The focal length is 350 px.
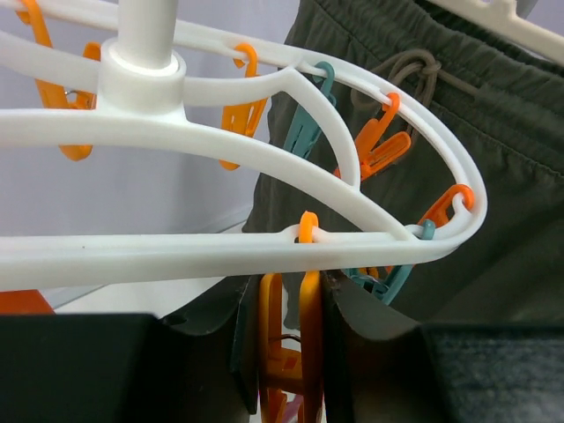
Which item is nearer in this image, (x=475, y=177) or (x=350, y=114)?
(x=475, y=177)

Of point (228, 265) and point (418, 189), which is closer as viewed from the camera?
point (228, 265)

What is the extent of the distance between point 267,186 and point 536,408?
49.0 cm

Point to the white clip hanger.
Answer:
[263, 242]

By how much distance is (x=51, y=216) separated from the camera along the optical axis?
45.2 centimetres

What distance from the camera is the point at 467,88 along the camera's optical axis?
0.22 m

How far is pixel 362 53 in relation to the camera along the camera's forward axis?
268mm

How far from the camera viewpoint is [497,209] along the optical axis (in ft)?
0.77

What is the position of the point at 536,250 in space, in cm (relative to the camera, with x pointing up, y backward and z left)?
(-2.5, -21.8, -16.0)

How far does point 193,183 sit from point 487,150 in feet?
1.49

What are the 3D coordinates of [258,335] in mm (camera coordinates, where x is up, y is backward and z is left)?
(-39, -107, 9)

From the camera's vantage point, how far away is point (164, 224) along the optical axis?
1.971ft

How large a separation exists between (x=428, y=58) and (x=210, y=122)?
35.6 centimetres

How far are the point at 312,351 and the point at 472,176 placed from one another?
0.11 m

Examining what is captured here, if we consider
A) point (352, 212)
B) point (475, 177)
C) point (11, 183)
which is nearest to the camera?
point (352, 212)

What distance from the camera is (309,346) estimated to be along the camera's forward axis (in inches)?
4.00

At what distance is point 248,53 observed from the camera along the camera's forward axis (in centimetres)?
18.2

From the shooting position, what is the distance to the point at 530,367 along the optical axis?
0.03 meters

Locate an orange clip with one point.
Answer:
(303, 300)
